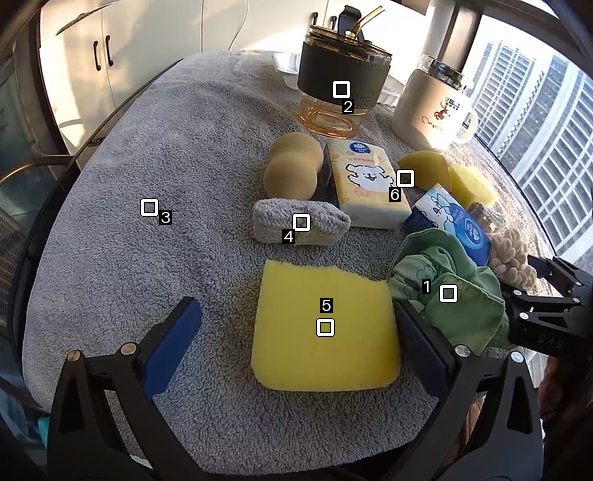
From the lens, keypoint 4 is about 124 mm away.
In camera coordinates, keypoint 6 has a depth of 198 mm.
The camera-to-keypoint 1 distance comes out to 92 mm.
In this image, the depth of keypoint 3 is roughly 141 mm.
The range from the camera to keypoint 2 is 169 mm.
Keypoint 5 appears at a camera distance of 91 mm.
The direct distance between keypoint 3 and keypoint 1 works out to 195 mm.
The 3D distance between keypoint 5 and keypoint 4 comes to 58 mm.
